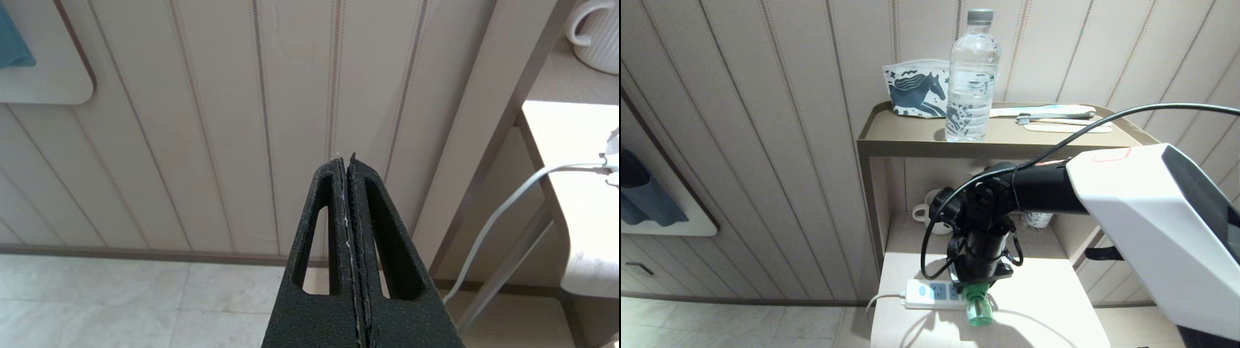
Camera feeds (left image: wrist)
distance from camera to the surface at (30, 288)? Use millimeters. 1227 mm, roughly.
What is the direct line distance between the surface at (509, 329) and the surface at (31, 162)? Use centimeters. Estimated: 129.1 cm.
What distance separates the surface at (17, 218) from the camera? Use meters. The surface at (17, 218) sits about 1.202 m away.
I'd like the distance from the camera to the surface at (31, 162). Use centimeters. I'd estimate 98.5 cm.
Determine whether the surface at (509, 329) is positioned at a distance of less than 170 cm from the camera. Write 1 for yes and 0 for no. 1
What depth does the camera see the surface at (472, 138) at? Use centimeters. The surface at (472, 138) sits about 59.5 cm away.
